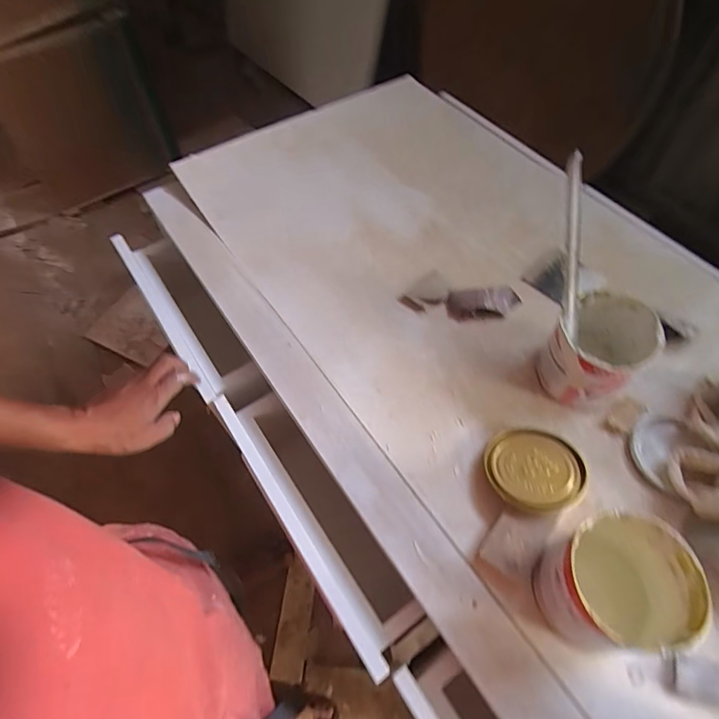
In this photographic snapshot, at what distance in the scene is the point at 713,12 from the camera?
4.611 feet

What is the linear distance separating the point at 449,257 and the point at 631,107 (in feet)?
5.004

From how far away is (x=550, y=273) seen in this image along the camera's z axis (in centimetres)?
66.5

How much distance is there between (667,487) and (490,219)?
0.443m

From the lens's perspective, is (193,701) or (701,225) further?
(701,225)

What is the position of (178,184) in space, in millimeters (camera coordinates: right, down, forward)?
(-321, -309, 800)

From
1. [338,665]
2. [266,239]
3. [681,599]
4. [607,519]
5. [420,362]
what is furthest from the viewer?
[338,665]

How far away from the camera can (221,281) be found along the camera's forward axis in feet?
2.192

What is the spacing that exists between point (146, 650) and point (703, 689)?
47.7 centimetres

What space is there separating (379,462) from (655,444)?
0.333 meters

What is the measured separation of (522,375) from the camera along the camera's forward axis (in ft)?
1.945

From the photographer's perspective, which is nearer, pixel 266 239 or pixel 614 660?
pixel 614 660

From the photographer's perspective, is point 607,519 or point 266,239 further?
point 266,239

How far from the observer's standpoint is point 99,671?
28.3 centimetres

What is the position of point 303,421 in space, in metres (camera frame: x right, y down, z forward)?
(-0.069, 0.076, 0.555)

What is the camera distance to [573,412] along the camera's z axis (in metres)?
0.568

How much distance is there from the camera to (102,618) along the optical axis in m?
0.296

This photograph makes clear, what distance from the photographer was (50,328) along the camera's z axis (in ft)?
6.197

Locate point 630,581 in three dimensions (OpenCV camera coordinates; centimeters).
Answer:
(25.6, 21.0, 42.6)

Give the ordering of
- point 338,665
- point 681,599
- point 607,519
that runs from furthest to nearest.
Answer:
point 338,665 → point 607,519 → point 681,599

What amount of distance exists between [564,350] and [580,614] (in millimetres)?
275

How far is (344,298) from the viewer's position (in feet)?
2.175

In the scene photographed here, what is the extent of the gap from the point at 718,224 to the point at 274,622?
2.035 metres
